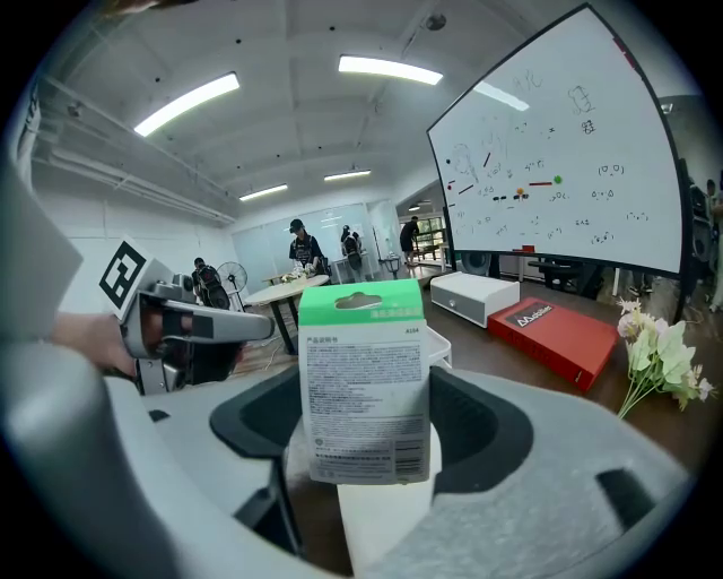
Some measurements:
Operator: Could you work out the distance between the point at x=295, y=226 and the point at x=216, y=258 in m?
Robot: about 3.03 metres
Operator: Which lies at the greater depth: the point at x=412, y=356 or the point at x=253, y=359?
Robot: the point at x=253, y=359
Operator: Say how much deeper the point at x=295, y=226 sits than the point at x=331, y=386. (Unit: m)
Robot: about 2.40 metres
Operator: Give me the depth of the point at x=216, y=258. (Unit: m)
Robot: about 3.64 metres
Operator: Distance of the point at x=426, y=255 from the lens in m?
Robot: about 5.21 metres
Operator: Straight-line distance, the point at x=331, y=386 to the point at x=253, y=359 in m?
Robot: about 2.40 metres
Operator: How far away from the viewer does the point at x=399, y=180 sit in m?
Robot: about 4.74 metres
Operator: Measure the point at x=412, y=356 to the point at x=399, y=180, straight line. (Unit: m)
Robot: about 5.80 metres
